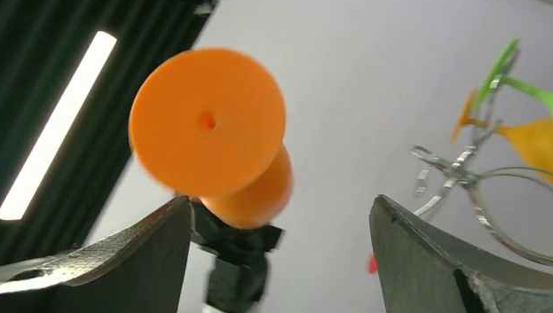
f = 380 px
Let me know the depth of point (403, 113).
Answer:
about 78.0 cm
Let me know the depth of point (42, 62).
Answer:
about 198.4 cm
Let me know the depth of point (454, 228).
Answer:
about 73.5 cm
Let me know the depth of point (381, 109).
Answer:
about 79.4 cm
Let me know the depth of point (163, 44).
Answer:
about 263.5 cm
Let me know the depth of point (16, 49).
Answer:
about 184.8 cm
